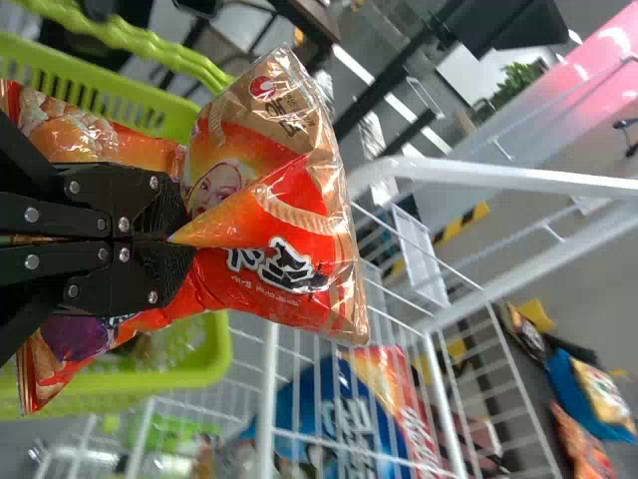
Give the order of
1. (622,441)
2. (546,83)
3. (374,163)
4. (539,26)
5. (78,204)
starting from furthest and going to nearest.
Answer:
(546,83) > (539,26) > (622,441) > (374,163) > (78,204)

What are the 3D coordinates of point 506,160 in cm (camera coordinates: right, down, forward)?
(87.1, -36.7, 185.7)

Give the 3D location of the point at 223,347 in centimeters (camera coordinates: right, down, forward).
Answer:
(-9.5, 10.6, 37.4)

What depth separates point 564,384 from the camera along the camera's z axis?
121.3 cm

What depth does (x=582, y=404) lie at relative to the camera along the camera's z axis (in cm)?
115.3

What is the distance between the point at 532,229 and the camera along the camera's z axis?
4.330 ft

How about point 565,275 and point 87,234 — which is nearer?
point 87,234

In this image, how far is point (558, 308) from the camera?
151.2cm

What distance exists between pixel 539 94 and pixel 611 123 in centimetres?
42.5

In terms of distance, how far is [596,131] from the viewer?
5.214 feet

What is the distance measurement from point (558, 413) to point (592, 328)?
0.560m

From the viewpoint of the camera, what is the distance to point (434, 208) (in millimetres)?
2213

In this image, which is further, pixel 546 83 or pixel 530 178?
pixel 546 83

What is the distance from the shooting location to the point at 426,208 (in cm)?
226.5

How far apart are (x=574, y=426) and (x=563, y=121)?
4.136 ft

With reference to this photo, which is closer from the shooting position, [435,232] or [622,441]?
[622,441]

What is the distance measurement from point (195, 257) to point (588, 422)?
137.5 centimetres

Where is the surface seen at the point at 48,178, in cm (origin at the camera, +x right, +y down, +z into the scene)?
(-7.6, -1.6, 10.8)

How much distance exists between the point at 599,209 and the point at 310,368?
4.645 ft

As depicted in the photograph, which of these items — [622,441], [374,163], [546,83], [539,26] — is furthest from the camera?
[546,83]

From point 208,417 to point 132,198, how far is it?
0.751 m

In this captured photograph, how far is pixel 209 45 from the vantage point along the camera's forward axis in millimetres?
1689

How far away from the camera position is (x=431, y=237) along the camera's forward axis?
213.1 cm
